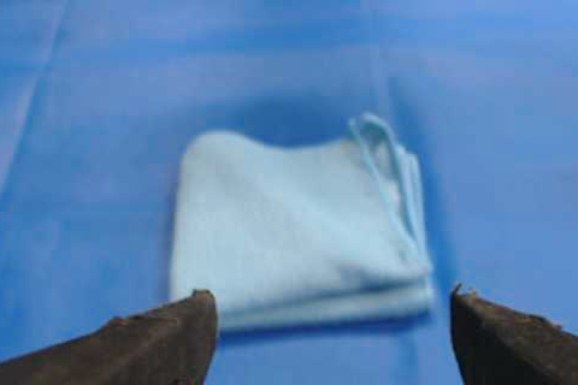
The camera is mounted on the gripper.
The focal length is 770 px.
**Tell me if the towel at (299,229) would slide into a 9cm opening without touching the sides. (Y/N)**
N

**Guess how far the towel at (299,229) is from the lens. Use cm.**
44.7cm

